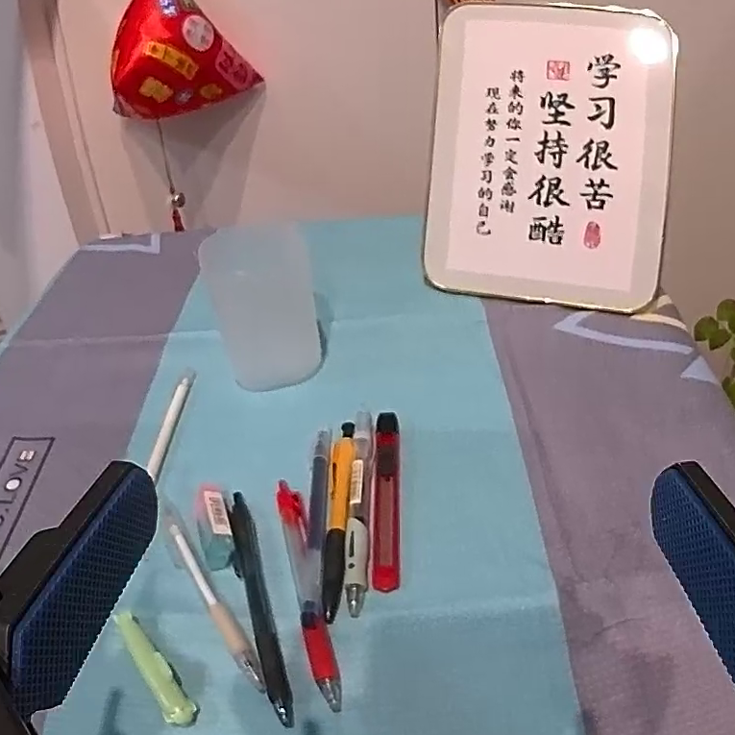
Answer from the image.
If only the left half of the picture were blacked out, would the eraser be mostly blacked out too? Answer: yes
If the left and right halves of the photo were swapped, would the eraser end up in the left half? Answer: no
